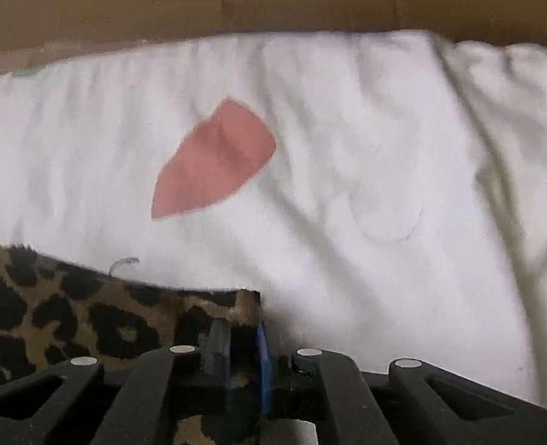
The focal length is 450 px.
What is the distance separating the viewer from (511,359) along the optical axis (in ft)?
0.47

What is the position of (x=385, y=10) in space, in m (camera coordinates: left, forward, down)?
(-0.071, 0.257, -0.130)

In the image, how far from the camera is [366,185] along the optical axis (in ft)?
0.67

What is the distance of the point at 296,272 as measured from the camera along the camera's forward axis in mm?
191

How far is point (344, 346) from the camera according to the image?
0.559 ft

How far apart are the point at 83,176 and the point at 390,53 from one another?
18.6 centimetres

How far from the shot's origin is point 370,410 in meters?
0.07

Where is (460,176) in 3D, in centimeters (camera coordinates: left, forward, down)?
(-7.6, 17.6, -1.8)

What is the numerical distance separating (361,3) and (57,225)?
8.78 inches

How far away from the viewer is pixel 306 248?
0.20 metres

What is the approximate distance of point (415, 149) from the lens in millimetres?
198

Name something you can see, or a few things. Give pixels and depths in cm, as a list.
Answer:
- white bedcover (377, 186): 20.2 cm

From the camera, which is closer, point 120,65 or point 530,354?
point 530,354

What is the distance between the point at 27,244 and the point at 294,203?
146mm

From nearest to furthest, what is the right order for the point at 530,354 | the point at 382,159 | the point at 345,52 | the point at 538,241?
the point at 530,354 → the point at 538,241 → the point at 382,159 → the point at 345,52

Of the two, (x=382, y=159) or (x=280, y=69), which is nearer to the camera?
(x=382, y=159)

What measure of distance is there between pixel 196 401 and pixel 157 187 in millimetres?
159

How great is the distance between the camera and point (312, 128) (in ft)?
0.75
